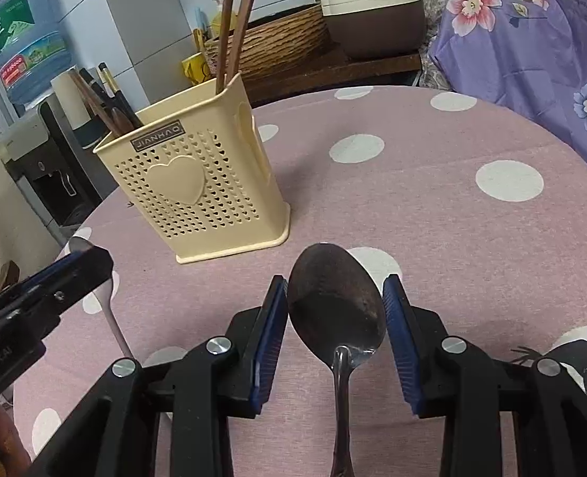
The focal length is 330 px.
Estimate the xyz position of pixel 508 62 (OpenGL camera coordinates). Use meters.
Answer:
(0.452, 0.369, -0.504)

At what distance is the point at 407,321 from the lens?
0.09 metres

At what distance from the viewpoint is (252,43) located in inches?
27.25

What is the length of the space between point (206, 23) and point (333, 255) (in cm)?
125.6

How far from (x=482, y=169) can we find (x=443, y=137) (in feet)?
0.26

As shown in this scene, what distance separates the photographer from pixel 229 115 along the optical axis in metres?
0.23

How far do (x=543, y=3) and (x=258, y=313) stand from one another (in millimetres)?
1039

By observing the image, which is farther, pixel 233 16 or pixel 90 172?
pixel 233 16

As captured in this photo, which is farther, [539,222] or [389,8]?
[389,8]

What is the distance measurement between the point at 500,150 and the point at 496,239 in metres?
0.14

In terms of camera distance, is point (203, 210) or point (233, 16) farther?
point (233, 16)

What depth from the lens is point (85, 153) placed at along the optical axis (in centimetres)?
82.3

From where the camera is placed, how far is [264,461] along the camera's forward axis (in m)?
0.18

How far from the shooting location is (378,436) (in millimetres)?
168

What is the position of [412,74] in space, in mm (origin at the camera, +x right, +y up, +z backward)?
(268, 377, -645)

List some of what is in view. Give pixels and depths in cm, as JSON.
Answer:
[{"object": "metal spoon", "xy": [337, 314], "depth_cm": 12.4}]

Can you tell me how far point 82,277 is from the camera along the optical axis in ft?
0.45

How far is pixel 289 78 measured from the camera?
2.360ft
